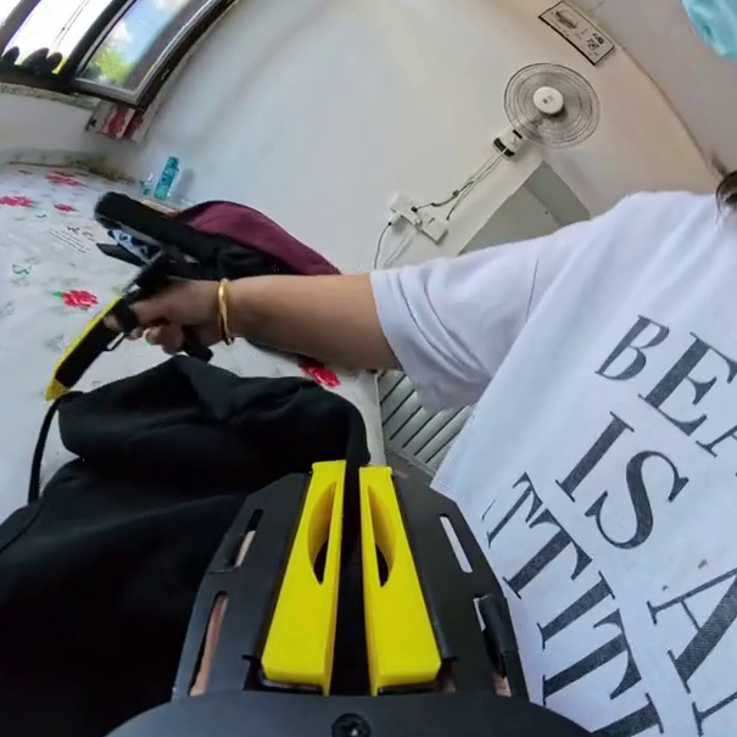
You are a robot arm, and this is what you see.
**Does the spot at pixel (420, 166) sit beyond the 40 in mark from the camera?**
Yes

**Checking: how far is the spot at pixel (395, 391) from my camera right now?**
213.5 cm

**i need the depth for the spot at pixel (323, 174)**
175.7 cm

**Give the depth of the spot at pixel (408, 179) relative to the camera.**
176.7 cm

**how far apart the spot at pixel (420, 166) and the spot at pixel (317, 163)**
53.7 cm

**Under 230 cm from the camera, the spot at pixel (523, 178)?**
Yes

